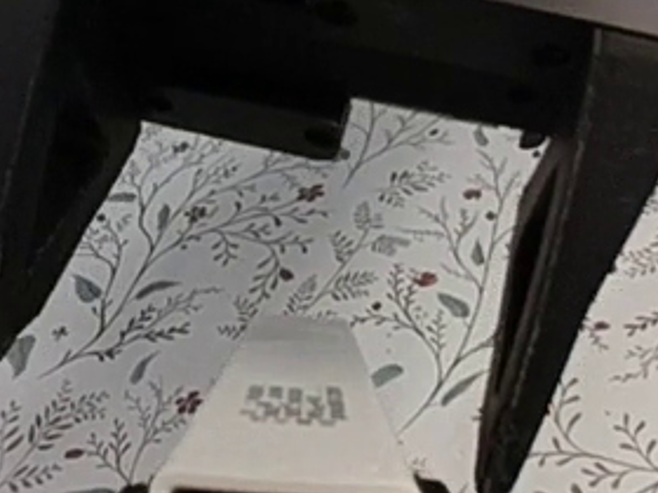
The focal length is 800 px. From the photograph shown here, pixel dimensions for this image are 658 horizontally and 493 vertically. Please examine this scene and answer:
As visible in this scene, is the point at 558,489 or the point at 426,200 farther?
the point at 426,200

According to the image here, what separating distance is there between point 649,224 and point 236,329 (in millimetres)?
241

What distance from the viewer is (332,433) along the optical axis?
0.335ft

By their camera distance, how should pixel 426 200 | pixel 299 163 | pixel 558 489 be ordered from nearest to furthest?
pixel 558 489, pixel 426 200, pixel 299 163

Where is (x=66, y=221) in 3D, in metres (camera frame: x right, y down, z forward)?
(-0.054, -0.004, 0.161)

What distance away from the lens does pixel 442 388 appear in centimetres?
37.7

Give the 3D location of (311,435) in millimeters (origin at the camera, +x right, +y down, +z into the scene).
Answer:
(-2, 24, 100)

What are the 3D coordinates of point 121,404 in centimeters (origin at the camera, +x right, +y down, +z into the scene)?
(-10.4, 8.2, 39.4)

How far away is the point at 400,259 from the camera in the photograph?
45.5 centimetres

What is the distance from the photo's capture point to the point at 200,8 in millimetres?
160

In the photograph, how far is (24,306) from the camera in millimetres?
146

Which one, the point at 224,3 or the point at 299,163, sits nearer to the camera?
the point at 224,3

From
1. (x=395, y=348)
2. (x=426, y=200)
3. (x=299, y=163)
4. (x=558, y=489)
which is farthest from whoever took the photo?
(x=299, y=163)

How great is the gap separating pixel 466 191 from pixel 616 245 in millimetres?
373

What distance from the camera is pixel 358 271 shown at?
1.485ft

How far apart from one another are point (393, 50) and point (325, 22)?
14 mm

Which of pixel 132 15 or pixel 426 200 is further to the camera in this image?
pixel 426 200

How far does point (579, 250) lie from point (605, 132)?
19 mm

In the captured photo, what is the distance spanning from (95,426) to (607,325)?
10.19 inches

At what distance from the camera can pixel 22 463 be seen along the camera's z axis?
36.9 centimetres

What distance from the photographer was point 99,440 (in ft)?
1.24

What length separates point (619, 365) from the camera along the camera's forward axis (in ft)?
1.21

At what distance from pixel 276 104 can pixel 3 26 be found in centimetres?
6.4
